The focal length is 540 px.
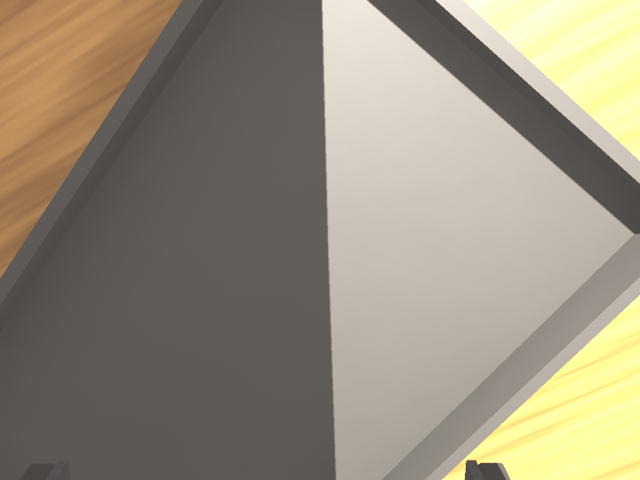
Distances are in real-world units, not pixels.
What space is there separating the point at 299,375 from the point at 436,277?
0.075 m

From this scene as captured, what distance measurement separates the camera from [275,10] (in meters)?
0.196

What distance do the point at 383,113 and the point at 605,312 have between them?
0.369ft

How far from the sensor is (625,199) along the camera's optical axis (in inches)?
8.34

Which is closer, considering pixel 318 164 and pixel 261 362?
pixel 318 164

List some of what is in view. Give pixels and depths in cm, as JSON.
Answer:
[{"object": "tray", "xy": [313, 252], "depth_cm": 22.3}]

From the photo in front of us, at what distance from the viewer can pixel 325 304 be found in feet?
0.752

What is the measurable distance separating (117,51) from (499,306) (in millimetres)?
184

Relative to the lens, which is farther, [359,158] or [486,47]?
[359,158]

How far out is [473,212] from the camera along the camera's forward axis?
0.707ft

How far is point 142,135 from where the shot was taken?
211mm

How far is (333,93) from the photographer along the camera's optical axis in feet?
0.669

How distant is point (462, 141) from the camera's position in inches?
8.17

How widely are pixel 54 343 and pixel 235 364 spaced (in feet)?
0.265

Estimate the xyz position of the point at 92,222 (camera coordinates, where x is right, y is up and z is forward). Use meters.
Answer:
(-0.094, 0.007, 0.222)

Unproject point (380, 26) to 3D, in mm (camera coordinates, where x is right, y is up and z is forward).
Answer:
(22, 78, 196)

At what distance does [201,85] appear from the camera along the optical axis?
205 millimetres
